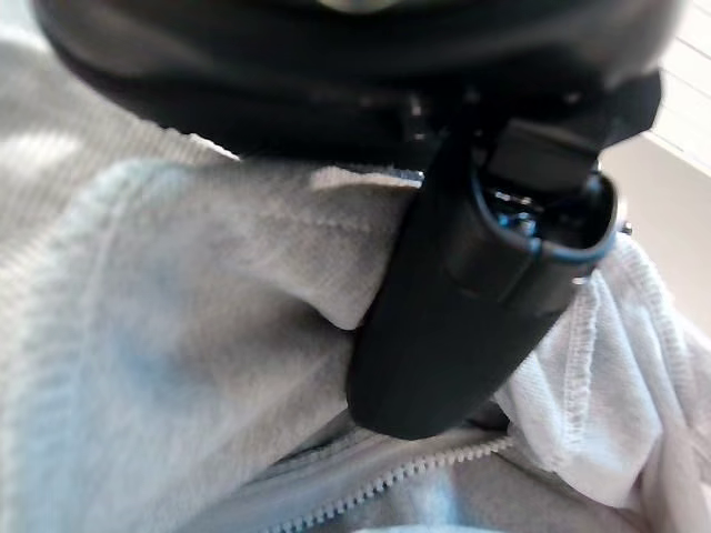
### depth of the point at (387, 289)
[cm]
approximately 6.7cm

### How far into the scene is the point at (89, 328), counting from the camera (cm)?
approximately 6.5cm

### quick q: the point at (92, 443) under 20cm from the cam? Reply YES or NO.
YES

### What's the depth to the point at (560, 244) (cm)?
approximately 5.6cm

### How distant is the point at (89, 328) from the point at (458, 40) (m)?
approximately 0.080m

